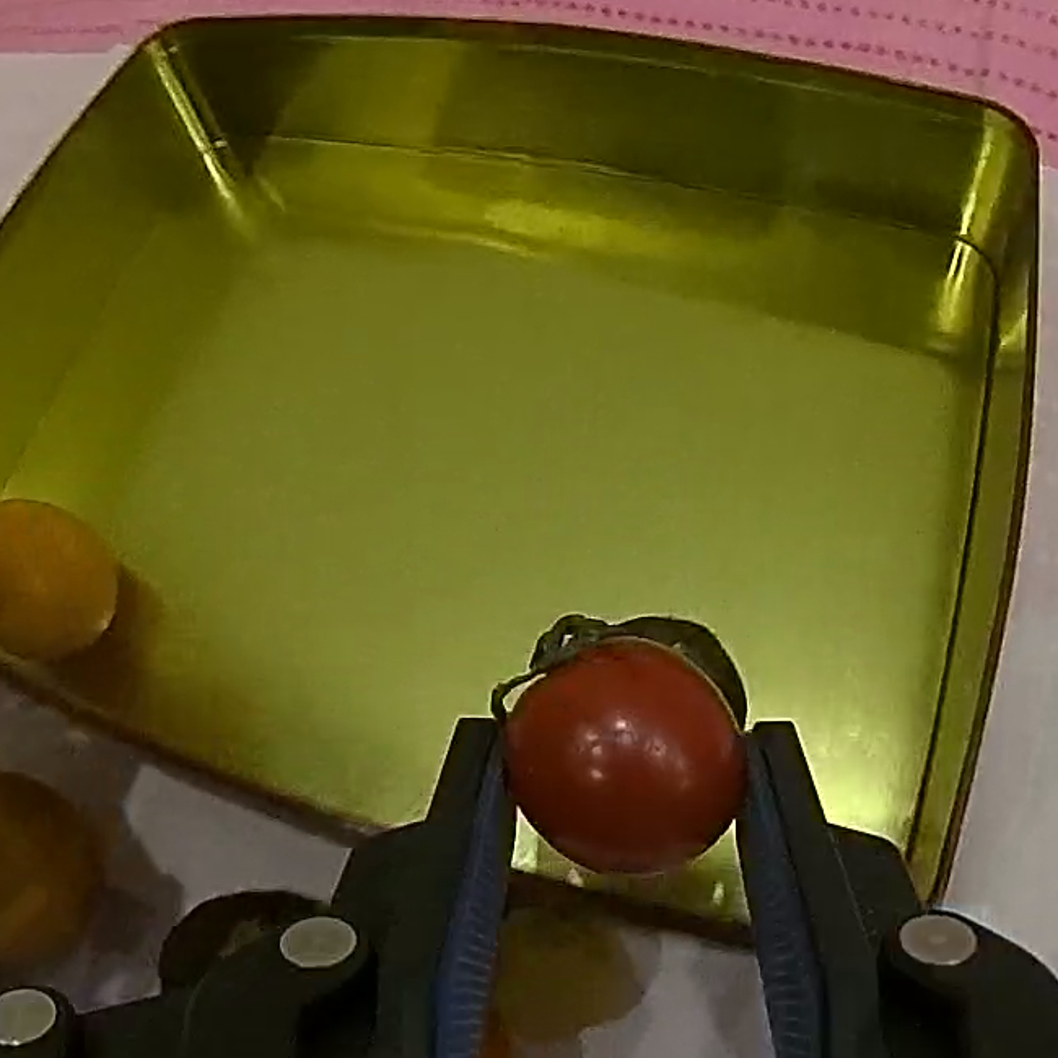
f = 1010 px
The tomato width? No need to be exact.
I'd put it at 0.03 metres.
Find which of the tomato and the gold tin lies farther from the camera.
The gold tin is further.
